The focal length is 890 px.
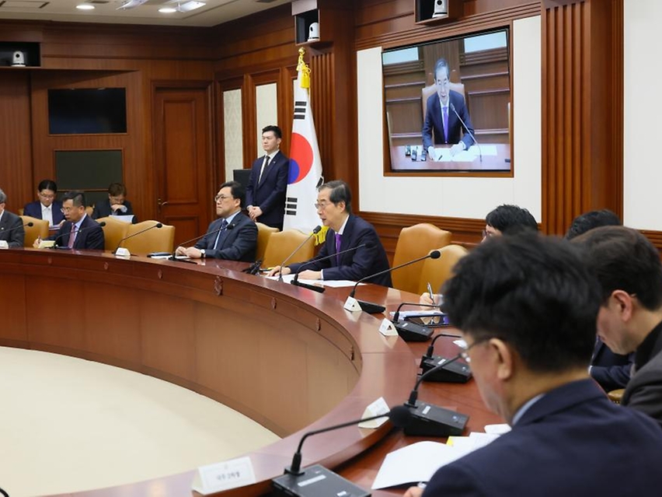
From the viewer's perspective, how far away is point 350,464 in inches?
73.2

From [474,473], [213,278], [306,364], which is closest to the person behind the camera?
[474,473]

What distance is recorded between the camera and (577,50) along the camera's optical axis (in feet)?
17.4

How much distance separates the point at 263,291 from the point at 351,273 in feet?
2.45

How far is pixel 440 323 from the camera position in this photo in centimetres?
342

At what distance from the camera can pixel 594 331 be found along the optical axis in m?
1.17

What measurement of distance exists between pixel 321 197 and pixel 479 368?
3.95 m

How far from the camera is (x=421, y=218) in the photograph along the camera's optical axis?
22.8ft

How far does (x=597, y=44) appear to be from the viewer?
5.24m

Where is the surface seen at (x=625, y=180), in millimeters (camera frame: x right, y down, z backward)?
(1745, -400, -5280)

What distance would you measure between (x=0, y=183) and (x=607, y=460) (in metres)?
9.27

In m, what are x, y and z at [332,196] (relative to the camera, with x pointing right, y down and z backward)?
(0.01, -0.30, -5.09)

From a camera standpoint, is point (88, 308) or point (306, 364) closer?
point (306, 364)

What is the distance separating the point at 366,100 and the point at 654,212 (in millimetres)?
3019

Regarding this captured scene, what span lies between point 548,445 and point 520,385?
94mm

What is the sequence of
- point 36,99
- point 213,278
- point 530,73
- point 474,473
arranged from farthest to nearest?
point 36,99
point 530,73
point 213,278
point 474,473

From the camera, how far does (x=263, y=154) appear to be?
8949 millimetres

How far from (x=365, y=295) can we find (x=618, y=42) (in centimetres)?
237

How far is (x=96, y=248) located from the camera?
664 centimetres

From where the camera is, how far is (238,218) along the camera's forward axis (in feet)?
19.5

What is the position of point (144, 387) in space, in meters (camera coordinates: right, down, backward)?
(-1.08, 0.81, -5.19)

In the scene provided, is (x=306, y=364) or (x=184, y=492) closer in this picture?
(x=184, y=492)

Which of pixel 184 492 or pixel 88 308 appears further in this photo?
pixel 88 308
